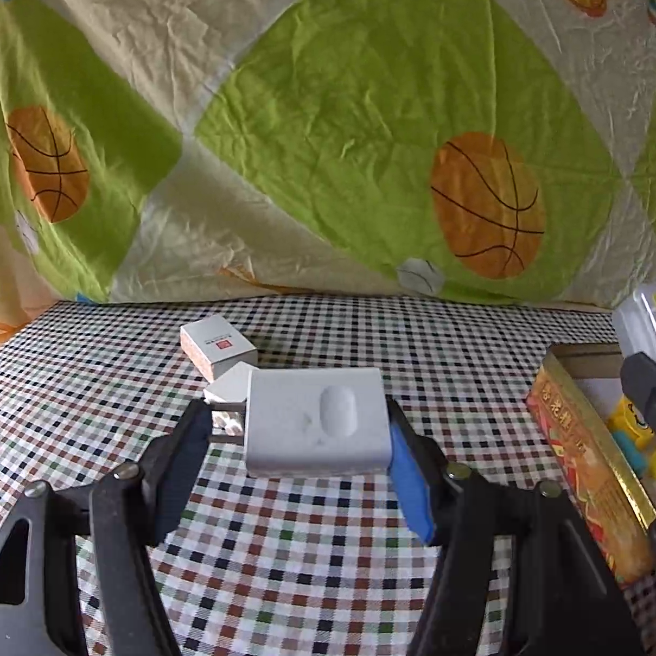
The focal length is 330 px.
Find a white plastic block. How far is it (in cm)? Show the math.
Location: (310, 421)
Opposite edges: (245, 423), (388, 422)
Size in the image = √((388 - 245)² + (423 - 422)²) = 143 px
Physical size ≈ 4.6 cm
Distance from the camera = focal length × physical size / size in the image = 330 × 4.6 / 143 = 10.6 cm
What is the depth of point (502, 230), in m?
0.298
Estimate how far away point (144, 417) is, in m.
0.225
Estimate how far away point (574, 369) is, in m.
0.214
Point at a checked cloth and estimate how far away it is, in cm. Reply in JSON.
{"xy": [268, 566], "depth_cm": 13.1}
